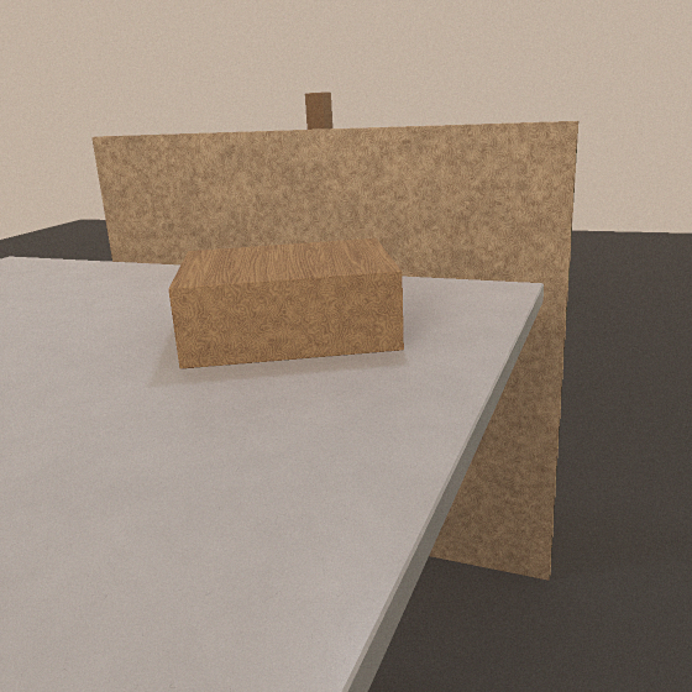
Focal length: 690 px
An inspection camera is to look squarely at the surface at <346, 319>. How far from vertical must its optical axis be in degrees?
90
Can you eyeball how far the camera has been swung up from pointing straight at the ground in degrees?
70
